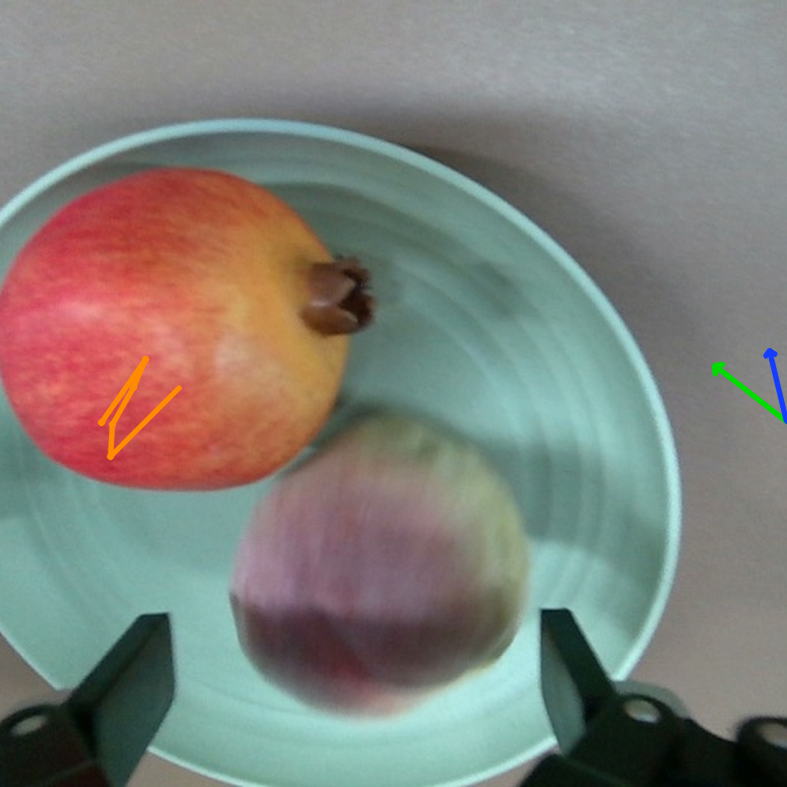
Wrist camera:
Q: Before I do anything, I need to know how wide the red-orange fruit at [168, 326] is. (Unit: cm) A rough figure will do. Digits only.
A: 8
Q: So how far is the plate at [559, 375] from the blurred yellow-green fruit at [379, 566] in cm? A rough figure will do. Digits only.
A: 7
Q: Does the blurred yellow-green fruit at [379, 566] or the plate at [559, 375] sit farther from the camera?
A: plate
